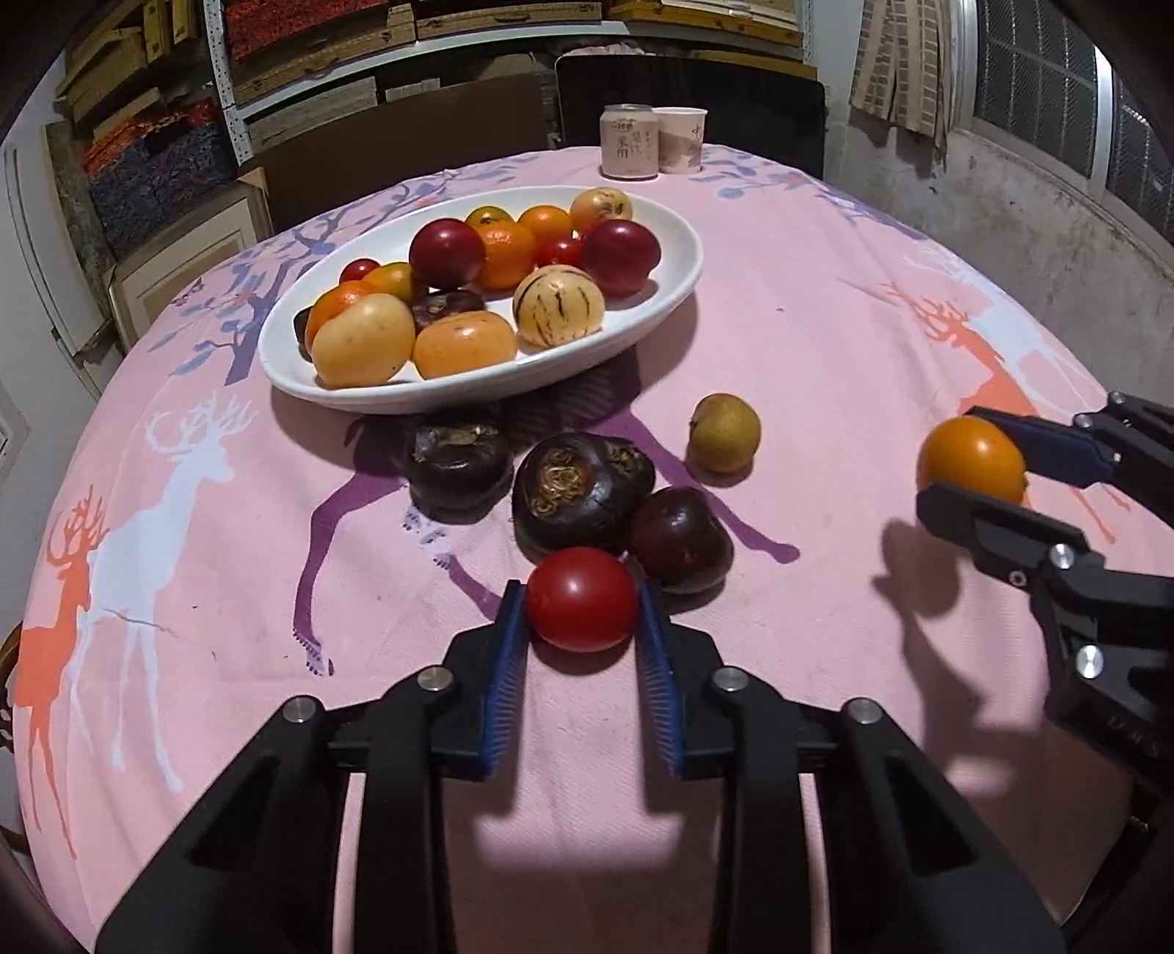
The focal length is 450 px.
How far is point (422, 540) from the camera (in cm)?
15.1
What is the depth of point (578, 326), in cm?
18.6
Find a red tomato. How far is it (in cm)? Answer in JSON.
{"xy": [582, 599], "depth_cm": 10.9}
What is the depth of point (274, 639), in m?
0.128
